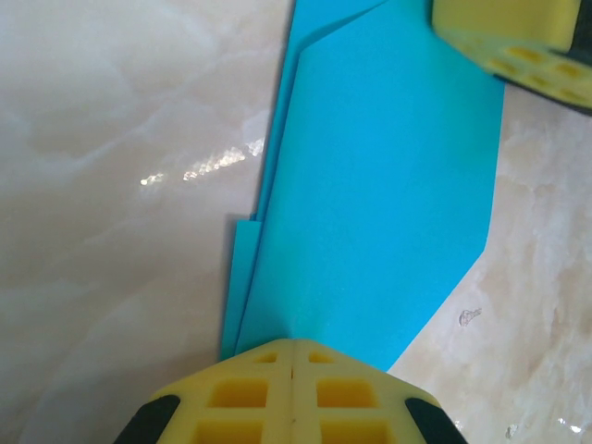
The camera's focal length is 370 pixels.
in-plane offset from the tool axis to the paper @ 380,185 (centimeters): right by 2.5, then up by 3.6
the paper @ 380,185 forward separation from fingertips along the gripper's axis (centimeters): 3.1
